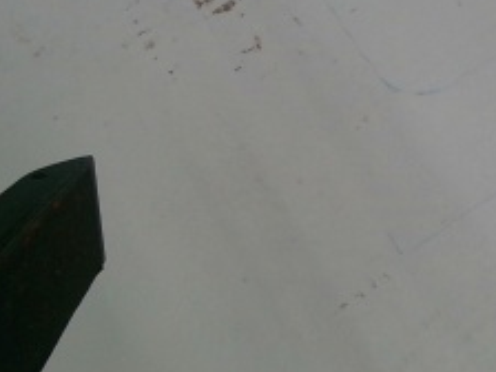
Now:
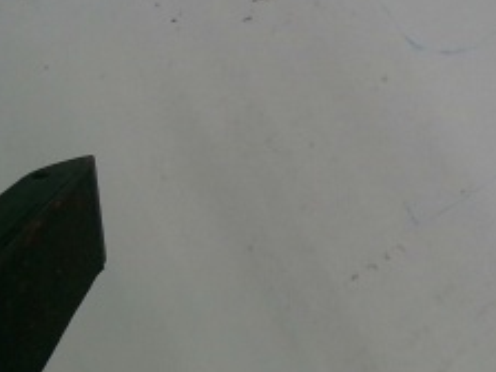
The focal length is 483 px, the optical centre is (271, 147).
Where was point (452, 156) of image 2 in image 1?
[432, 188]
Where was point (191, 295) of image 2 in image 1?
[189, 326]
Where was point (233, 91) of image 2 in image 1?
[226, 134]
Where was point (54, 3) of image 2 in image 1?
[63, 60]
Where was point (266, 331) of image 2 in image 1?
[261, 359]
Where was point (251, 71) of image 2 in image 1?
[242, 116]
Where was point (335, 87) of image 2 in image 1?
[320, 128]
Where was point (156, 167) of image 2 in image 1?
[155, 205]
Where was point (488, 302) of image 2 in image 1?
[473, 327]
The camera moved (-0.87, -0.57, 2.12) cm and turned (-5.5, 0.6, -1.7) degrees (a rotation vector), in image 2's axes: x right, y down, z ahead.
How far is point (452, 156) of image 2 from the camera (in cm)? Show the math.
In image 1: (432, 188)
Lens distortion: small
With the camera's turn undone = (432, 188) rotated by (5.5, -0.6, 1.7) degrees = (425, 146)
Shift in x = 425 − 452 = -27 px
Pixels from centre = 425 − 271 = 154 px
Depth = (focal length × move right − pixels from centre × move ahead) / shift = (483 × (-0.87) − 154 × 2.12) / (-27) = (-420.21 − 326.48) / (-27) = -746.69 / (-27) = 27.7 cm
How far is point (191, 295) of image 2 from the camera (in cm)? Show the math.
In image 1: (189, 326)
Lens distortion: small
With the camera's turn undone = (189, 326) rotated by (5.5, -0.6, 1.7) degrees = (182, 273)
Shift in y = 273 − 295 = -22 px
Pixels from centre = 273 − 147 = 126 px
Depth = (focal length × move down − pixels from centre × move ahead) / shift = (483 × (-0.57) − 126 × 2.12) / (-22) = (-275.31 − 267.12) / (-22) = -542.43 / (-22) = 24.7 cm
